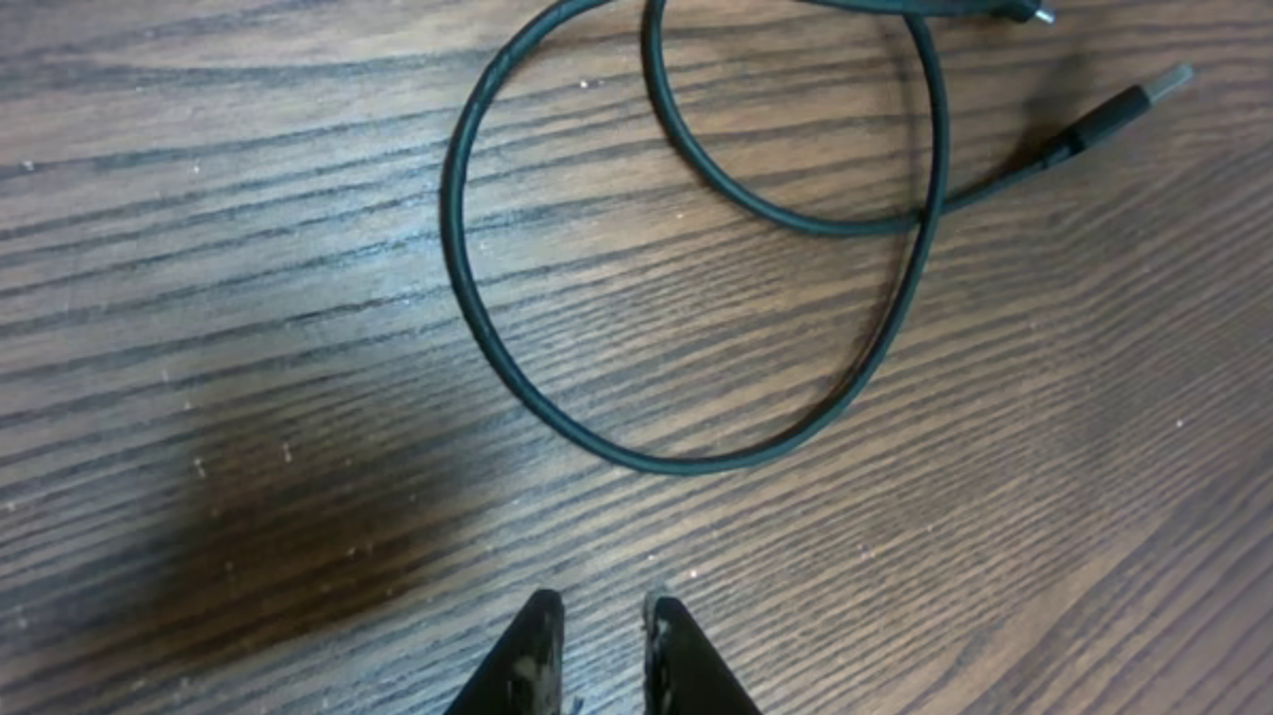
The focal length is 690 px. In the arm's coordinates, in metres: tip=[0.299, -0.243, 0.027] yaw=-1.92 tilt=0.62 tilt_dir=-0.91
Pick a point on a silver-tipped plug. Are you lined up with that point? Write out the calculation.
Silver-tipped plug: pixel (1174, 81)
Where the gripper would land if lowered straight down: (541, 574)
Offset right in the image ~ 0.167 m
Offset up in the image ~ 0.121 m
Image right, in the arm's axes = (cos(yaw), sin(yaw)) = (cos(-1.92), sin(-1.92)) = (-0.342, -0.940)
Image up, in the arm's axes = (-sin(yaw), cos(yaw)) = (0.940, -0.342)
Move = offset right * image right + offset up * image up = 0.167 * (-0.342, -0.940) + 0.121 * (0.940, -0.342) = (0.057, -0.198) m
Target = tip + move = (0.299, -0.243) + (0.057, -0.198) = (0.356, -0.441) m
Length of the move = sqrt(0.057**2 + (-0.198)**2) = 0.206 m
Lined up (within 0.02 m)? 0.206 >= 0.02, so no
